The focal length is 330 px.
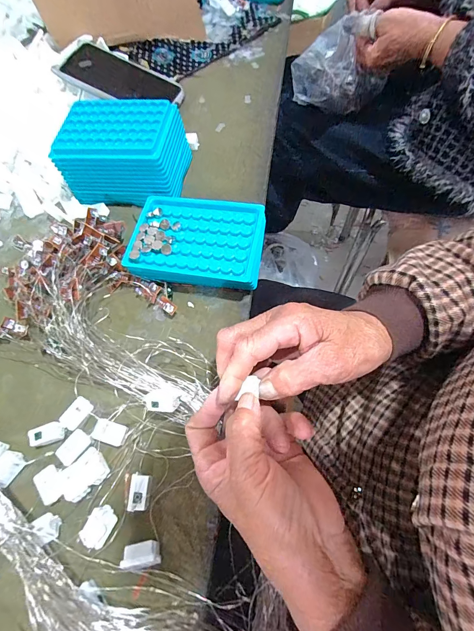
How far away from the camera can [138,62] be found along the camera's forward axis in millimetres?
500

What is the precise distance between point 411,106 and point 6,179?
24.07 inches

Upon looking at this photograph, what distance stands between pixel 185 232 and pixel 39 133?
11.70 inches

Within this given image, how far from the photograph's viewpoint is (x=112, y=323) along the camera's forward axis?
341 mm

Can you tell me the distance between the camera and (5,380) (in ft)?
1.068

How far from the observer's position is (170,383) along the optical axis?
0.292 metres

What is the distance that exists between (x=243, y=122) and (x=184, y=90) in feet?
0.362

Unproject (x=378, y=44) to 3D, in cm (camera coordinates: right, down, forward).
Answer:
(19.9, -38.2, 46.2)

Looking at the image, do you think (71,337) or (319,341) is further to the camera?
(71,337)

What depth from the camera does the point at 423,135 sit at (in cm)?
52.6

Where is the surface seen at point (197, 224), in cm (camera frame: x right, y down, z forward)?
(-4.2, -9.7, 35.0)

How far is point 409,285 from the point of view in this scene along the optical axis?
266 millimetres

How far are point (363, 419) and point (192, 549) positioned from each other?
20.7cm

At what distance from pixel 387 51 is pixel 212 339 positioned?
1.535ft

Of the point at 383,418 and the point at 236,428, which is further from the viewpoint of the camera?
the point at 383,418

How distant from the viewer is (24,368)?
1.077 feet

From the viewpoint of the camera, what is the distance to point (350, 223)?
117.1 cm

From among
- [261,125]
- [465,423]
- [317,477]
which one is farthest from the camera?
[261,125]

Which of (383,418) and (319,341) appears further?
(383,418)

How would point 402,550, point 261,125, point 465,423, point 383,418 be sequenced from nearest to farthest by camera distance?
point 465,423
point 402,550
point 383,418
point 261,125

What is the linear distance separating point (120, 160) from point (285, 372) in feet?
0.978

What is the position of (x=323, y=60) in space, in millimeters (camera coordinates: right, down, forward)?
(135, -397, 511)

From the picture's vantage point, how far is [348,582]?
19.8 centimetres
